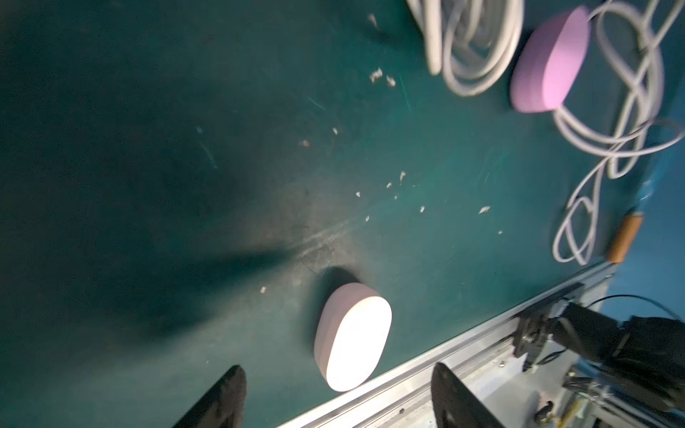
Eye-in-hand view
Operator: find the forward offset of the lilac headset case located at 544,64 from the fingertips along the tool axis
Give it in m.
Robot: Something like 0.128 m.
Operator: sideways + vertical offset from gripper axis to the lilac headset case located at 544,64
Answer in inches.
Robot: Move 5.4 in to the right and 4.3 in up.
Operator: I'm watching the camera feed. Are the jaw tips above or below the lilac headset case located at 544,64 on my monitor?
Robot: In the camera image, the jaw tips are below the lilac headset case located at 544,64.
